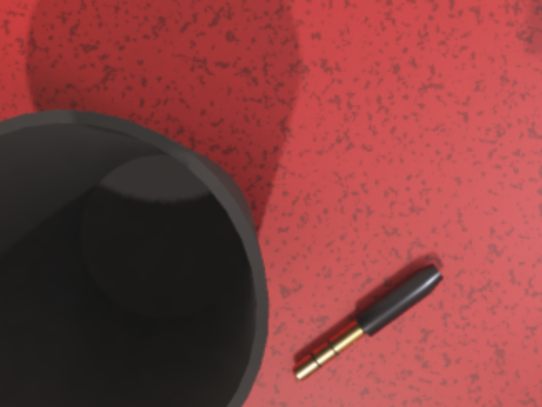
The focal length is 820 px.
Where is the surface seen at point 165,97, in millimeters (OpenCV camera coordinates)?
(-36, -37, 288)

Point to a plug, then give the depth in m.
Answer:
[372,317], 0.281 m

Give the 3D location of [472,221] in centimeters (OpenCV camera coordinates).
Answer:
(7.1, 0.6, 28.4)

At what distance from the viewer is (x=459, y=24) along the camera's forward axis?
276 mm

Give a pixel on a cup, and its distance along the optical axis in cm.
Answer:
[74,294], 27.7 cm

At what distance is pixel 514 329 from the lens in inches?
11.32

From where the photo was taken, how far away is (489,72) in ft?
0.910

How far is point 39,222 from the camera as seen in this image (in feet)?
0.854

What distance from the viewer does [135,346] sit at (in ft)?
0.888

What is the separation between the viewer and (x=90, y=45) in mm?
287

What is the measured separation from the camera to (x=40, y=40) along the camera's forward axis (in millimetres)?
289

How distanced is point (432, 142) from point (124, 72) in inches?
4.32

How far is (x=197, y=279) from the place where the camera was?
291mm
